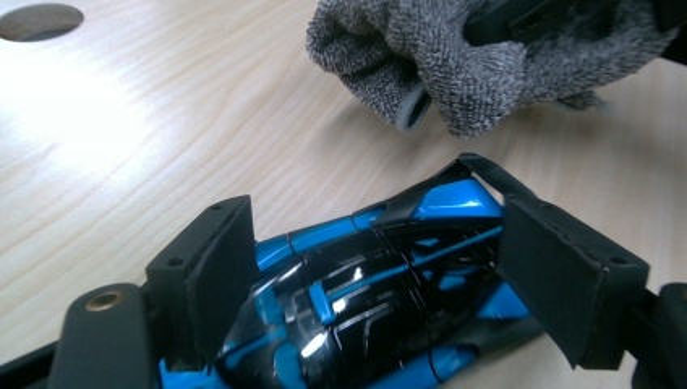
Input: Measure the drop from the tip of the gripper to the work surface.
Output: 3.9 centimeters
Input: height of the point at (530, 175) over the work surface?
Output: 0.0 centimeters
